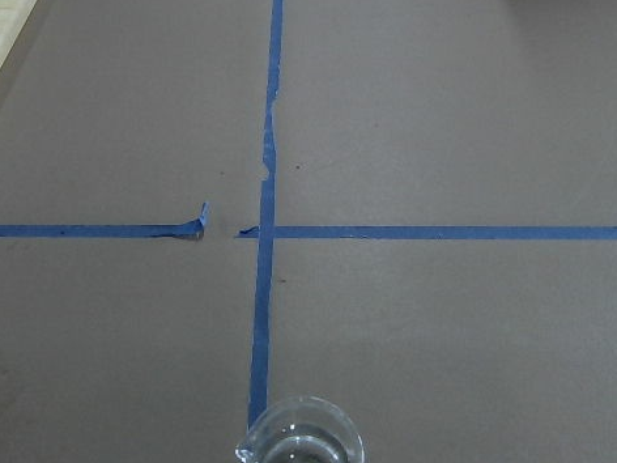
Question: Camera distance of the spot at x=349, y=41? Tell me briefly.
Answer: The spot at x=349, y=41 lies at roughly 20.8 inches from the camera.

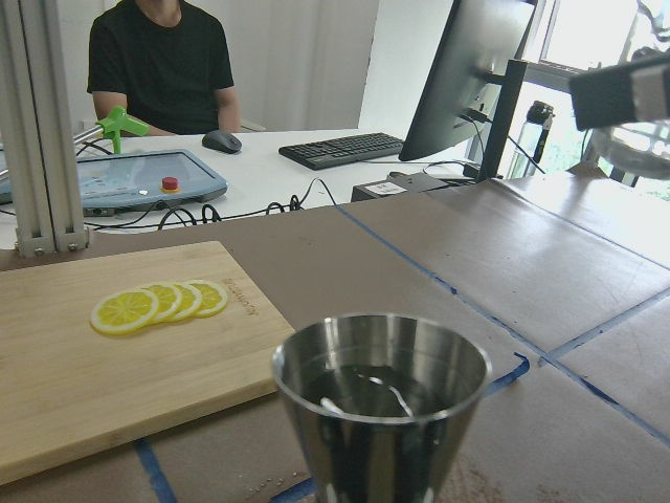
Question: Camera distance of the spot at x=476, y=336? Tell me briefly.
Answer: The spot at x=476, y=336 lies at roughly 20.9 inches from the camera.

